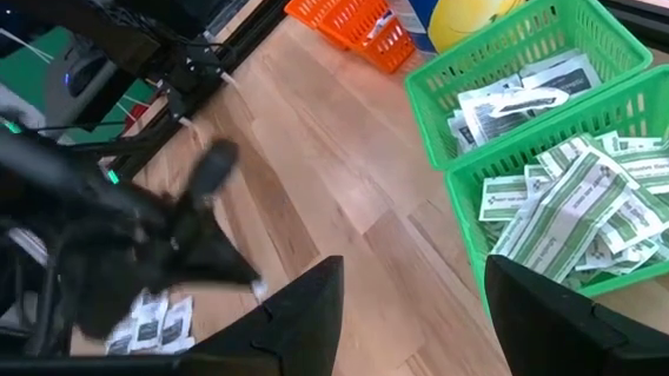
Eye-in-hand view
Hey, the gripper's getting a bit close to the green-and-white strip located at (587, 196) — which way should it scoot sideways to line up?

right

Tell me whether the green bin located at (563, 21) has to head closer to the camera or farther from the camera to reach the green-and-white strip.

closer

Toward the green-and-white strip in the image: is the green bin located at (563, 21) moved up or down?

down

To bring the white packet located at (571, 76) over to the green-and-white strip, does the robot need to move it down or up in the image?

down

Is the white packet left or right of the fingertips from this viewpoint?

right

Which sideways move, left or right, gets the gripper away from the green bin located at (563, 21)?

left

